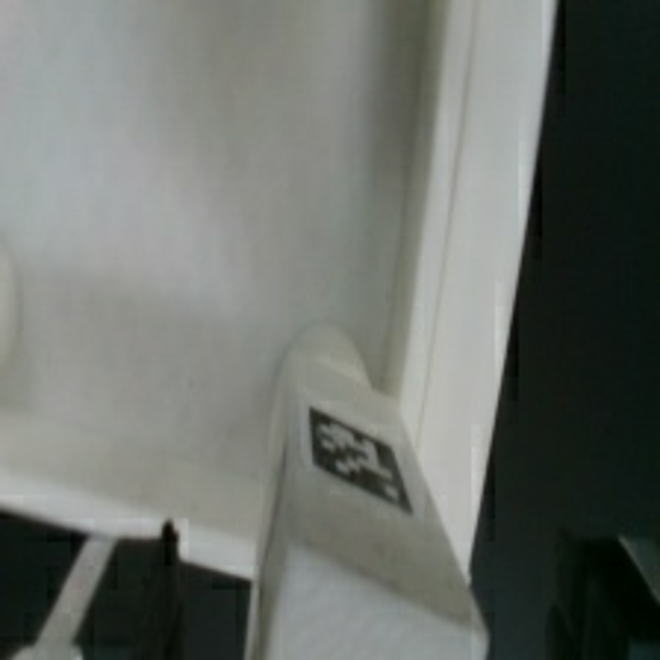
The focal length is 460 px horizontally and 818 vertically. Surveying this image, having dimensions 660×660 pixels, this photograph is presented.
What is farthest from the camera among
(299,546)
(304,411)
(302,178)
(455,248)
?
(302,178)

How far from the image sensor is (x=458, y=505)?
0.136 meters

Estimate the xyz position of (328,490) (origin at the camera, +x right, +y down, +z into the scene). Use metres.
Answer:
(-0.001, 0.016, 0.081)

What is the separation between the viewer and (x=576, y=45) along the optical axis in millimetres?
149

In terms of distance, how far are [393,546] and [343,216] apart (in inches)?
3.38

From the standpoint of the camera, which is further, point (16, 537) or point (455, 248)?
point (16, 537)

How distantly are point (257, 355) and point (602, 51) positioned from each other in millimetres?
125

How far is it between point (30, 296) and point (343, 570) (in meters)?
0.130

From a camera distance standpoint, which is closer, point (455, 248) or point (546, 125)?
point (455, 248)

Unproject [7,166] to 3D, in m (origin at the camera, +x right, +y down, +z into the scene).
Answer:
(-0.100, -0.027, 0.143)

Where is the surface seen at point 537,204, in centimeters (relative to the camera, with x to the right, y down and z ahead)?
(6.7, -2.2, 15.5)

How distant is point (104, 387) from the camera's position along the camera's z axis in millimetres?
153

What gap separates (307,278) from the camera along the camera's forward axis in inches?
6.03

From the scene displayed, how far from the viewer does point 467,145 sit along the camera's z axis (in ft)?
0.406

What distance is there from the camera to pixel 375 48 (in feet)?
0.476

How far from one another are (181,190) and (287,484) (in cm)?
8.8

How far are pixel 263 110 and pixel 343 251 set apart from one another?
3.6 centimetres

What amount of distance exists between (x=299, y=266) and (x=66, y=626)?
0.316 ft

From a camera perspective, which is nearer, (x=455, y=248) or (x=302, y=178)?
(x=455, y=248)

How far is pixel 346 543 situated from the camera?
7.1 centimetres

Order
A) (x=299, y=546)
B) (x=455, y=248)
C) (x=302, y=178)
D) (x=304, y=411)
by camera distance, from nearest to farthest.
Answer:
(x=299, y=546) → (x=304, y=411) → (x=455, y=248) → (x=302, y=178)

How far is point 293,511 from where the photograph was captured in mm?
71

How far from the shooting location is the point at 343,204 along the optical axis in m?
0.151
